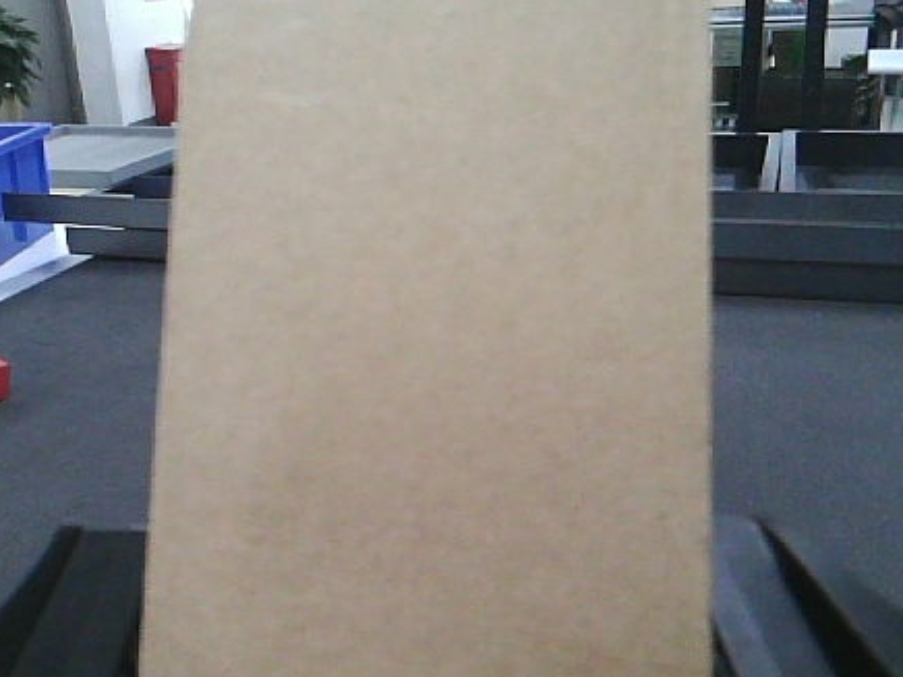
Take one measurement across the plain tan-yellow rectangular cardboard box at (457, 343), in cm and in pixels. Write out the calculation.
Physical span ≈ 4.7 cm
Edges: (162, 343), (709, 343)
Span in the image = 709 - 162 = 547 px
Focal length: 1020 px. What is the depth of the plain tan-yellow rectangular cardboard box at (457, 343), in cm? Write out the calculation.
Distance = focal length × physical span / span in the image = 1020 × 4.7 / 547 = 8.8 cm
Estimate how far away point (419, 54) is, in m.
0.088
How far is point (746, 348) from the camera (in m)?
0.952
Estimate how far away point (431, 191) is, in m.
0.087
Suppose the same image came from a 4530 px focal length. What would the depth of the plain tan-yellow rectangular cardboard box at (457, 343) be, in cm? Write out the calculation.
Distance = focal length × physical span / span in the image = 4530 × 4.7 / 547 = 38.9 cm
